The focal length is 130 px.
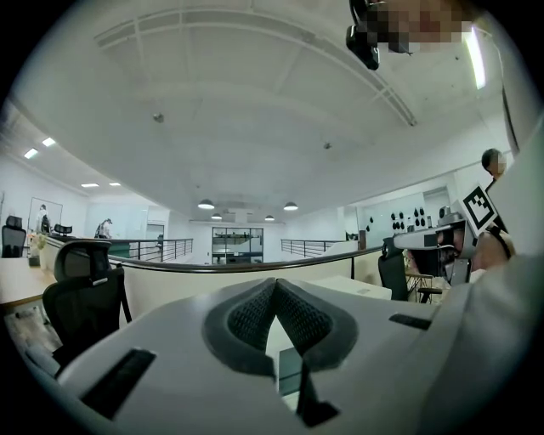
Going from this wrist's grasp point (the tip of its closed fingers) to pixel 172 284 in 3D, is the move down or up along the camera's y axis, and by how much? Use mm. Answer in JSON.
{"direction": "down", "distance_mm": 349}

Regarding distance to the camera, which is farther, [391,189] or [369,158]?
[369,158]

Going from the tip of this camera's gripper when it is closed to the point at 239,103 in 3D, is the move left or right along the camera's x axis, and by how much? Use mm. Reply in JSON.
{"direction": "left", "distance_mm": 637}

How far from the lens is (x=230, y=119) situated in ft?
7.103

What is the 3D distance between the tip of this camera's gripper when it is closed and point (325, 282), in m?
0.447

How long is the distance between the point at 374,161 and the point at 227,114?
359.8cm

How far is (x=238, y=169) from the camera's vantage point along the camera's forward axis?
12.363 ft

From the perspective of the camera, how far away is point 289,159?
3.500 meters

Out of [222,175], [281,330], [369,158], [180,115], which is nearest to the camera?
[281,330]

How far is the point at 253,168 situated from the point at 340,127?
2.621 m

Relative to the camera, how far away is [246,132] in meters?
2.528

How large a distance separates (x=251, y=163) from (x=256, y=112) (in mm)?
1585

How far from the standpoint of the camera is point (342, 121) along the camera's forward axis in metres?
2.229

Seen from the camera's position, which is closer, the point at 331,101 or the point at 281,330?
the point at 281,330

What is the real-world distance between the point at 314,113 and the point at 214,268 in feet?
9.903

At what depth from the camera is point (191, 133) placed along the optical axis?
2280 millimetres

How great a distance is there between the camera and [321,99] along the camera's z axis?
5.938ft

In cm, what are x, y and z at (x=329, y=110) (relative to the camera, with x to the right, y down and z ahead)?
(111.0, -210.7, 202.5)

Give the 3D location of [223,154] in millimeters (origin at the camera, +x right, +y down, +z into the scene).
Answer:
(-1322, -1641, 3091)

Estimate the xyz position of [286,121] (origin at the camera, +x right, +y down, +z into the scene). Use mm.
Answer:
(271, -1980, 2312)

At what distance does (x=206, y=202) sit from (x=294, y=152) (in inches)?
118.51

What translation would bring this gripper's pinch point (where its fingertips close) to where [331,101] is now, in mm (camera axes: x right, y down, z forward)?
(1068, -2210, 1706)

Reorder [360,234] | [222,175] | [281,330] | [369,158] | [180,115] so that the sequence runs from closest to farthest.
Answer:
1. [281,330]
2. [180,115]
3. [369,158]
4. [360,234]
5. [222,175]

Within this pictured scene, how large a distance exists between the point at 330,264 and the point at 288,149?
3063 millimetres

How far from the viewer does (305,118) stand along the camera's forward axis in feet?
7.376

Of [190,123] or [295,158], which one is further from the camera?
[295,158]

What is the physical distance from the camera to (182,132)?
2163 mm
